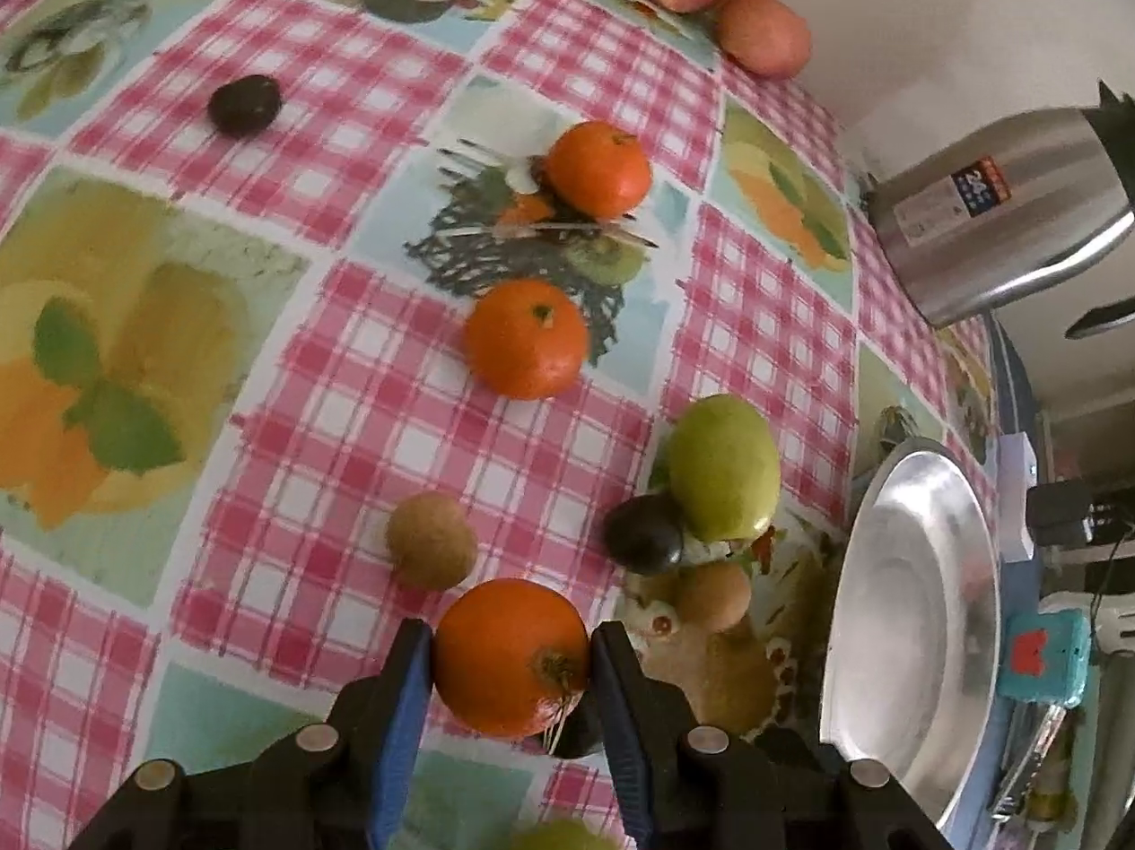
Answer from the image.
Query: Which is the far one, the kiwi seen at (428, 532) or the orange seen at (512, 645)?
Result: the kiwi
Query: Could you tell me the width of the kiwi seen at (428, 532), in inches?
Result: 0.9 in
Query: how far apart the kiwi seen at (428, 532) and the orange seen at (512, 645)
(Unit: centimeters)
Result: 4.1 cm
